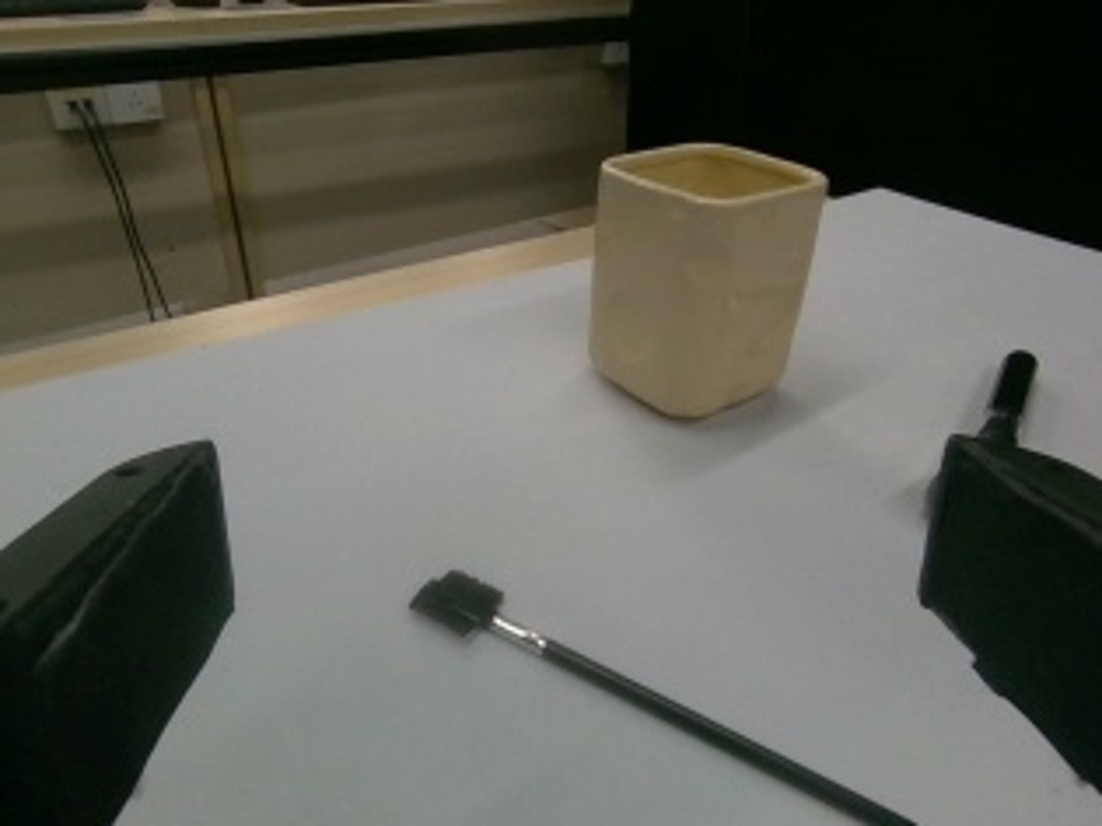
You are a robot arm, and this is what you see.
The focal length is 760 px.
Which object has the greater depth, the cream square cup or the thin black brush?

the cream square cup

gripper aperture needed for the cream square cup? (in millimetres) A rough figure will do.

approx. 97 mm

